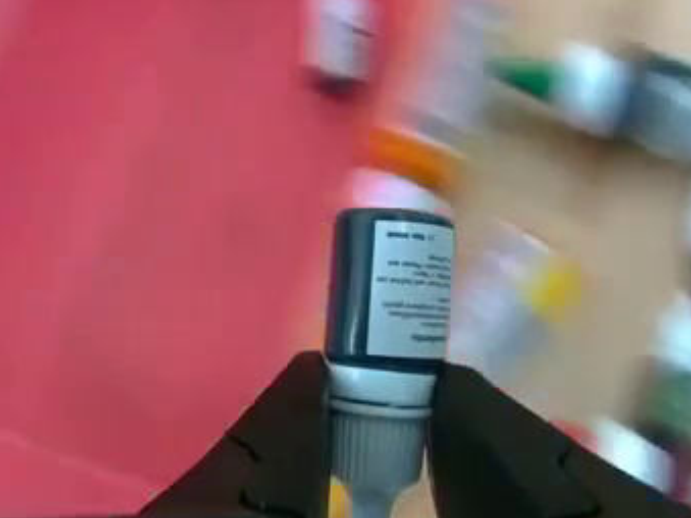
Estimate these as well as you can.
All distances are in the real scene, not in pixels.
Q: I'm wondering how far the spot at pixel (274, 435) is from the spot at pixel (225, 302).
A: 17 cm.
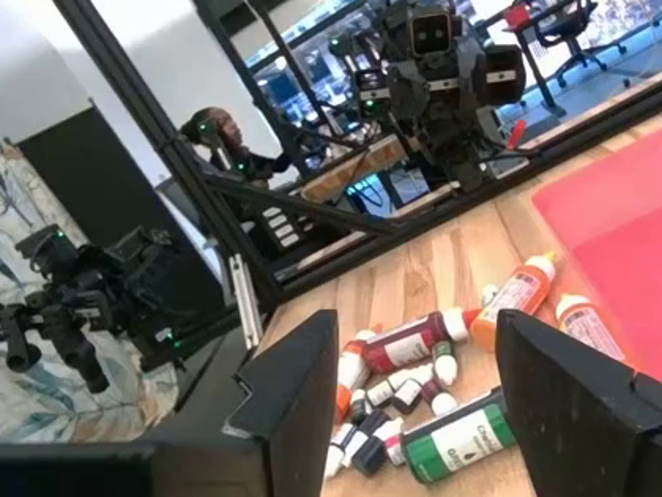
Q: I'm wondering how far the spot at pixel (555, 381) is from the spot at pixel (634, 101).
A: 77 cm.
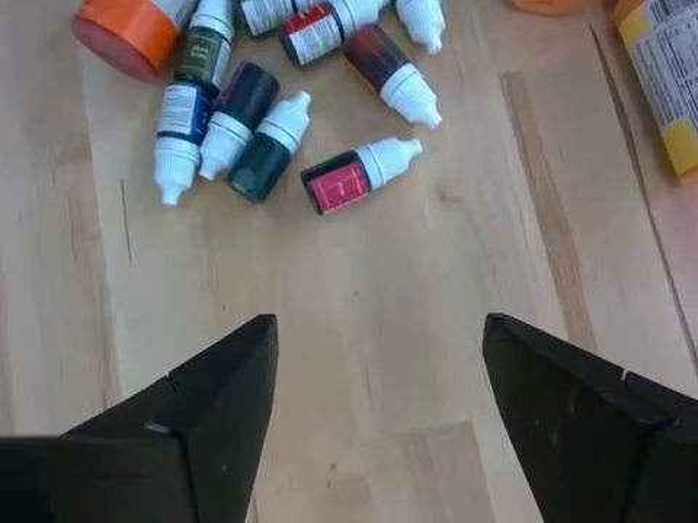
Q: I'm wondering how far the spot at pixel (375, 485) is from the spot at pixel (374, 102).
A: 15 cm.
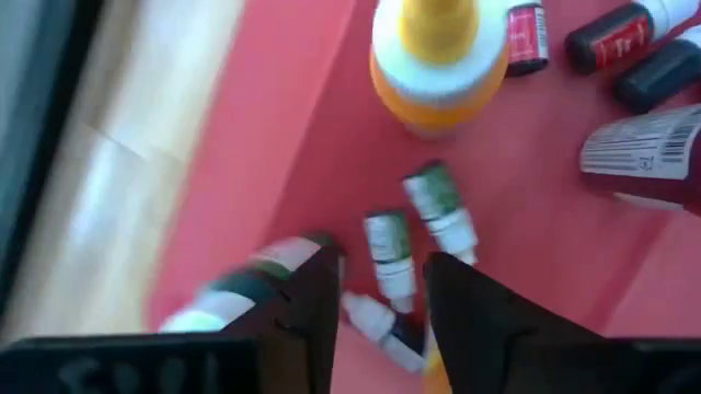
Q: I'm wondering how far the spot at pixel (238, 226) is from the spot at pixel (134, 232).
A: 7 cm.
